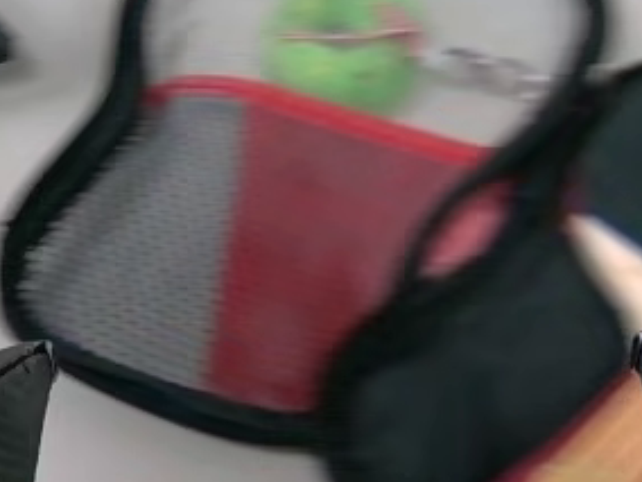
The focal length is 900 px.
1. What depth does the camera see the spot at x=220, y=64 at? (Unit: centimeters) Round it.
33
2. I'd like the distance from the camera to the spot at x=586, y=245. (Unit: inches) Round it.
11
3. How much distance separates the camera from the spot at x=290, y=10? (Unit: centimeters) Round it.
35
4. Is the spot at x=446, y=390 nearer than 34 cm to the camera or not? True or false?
True.
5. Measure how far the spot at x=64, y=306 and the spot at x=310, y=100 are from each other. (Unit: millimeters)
114
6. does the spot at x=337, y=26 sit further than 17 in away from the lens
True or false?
False.
